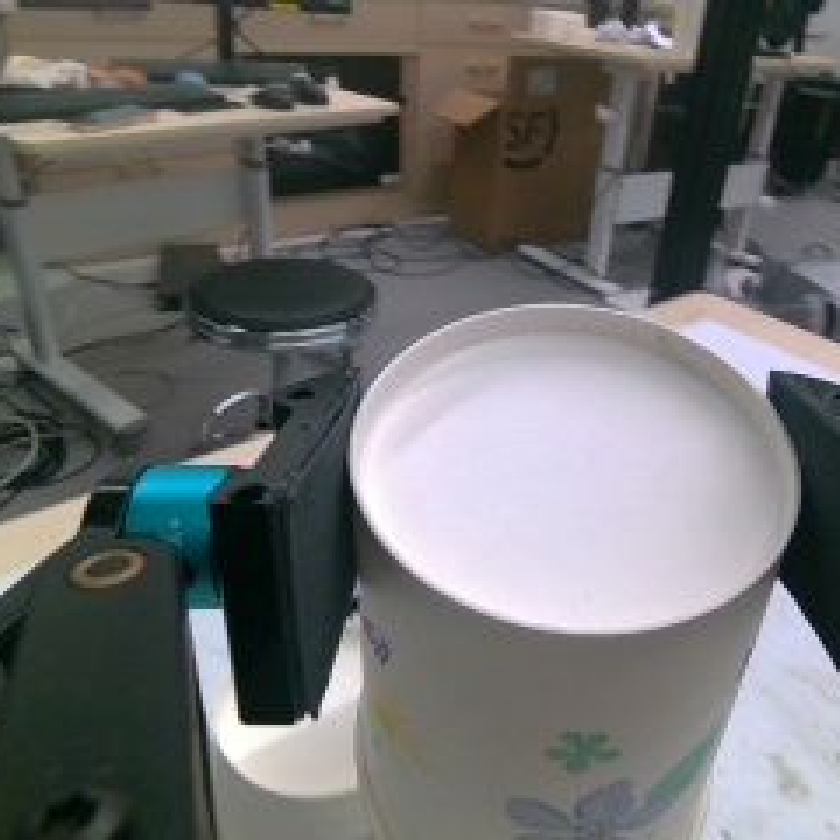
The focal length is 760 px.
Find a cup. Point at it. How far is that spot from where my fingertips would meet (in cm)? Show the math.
Where the fingertips would meet: at (562, 470), depth ≈ 11.4 cm
Cup: at (568, 579), depth ≈ 8.0 cm
Ahead = object depth − fingertip depth = 8.0 − 11.4 = -3.4 cm
Right of the fingertips ≈ -0.2 cm
Down from the fingertips ≈ 0.9 cm
Distance = √(ahead² + right² + down²) = √((-3.4)² + (-0.2)² + 0.9²) = 3.5 cm
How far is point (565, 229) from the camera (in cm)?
287.0
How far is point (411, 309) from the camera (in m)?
2.29
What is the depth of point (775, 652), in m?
0.40
